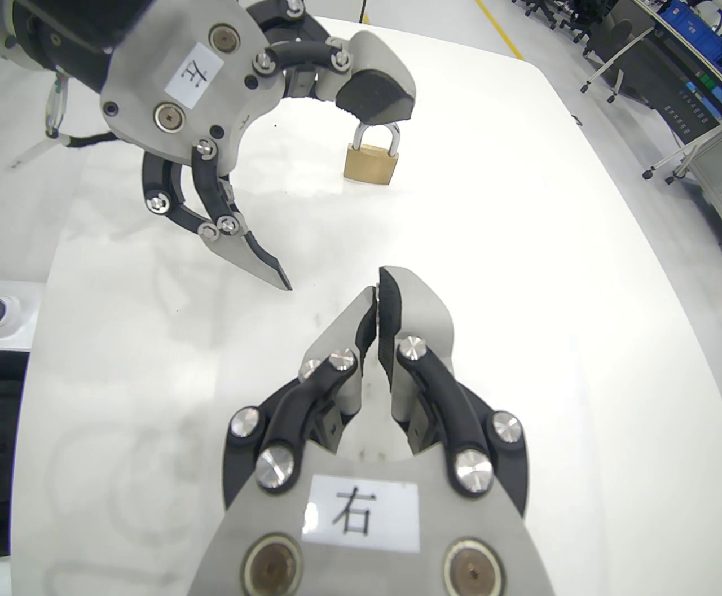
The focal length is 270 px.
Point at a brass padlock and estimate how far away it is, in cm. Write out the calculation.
Location: (372, 164)
Endpoints: (348, 147), (398, 155)
Size in pixels = √((398 − 348)² + (155 − 147)²) = 51 px
Physical size ≈ 4.4 cm
Depth = focal length × physical size ÷ size in pixels = 270 × 4.4 ÷ 51 = 23.3 cm
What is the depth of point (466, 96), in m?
0.35
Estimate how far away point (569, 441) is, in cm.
19.1
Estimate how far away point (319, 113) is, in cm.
28.1
